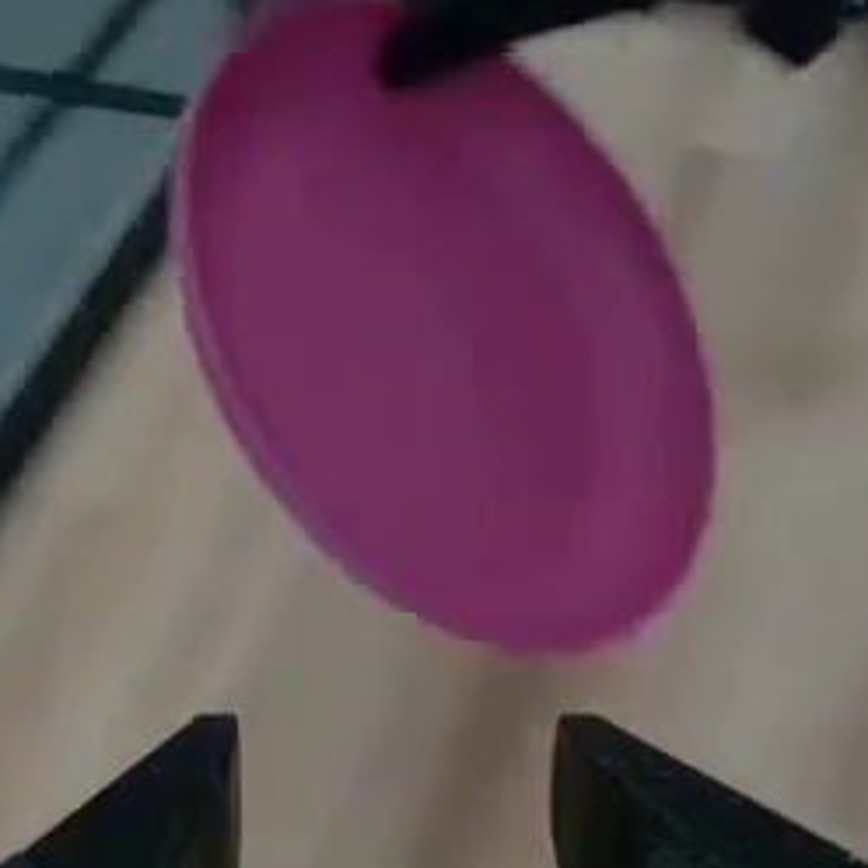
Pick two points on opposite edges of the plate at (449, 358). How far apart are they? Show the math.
Actual span ≈ 19.5 cm
Opposite edges: (222, 61), (665, 599)
Span in pixels = sqrt((665 - 222)^2 + (599 - 61)^2) = 697 px
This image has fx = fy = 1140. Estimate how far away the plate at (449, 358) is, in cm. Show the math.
Distance from the camera = focal length * actual span / span in pixels = 1140 * 19.5 / 697 = 31.9 cm
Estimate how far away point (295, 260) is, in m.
0.313
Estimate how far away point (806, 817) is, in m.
0.413
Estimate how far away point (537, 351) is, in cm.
35.8
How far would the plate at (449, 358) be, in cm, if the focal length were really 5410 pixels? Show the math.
Distance from the camera = focal length * actual span / span in pixels = 5410 * 19.5 / 697 = 151.4 cm
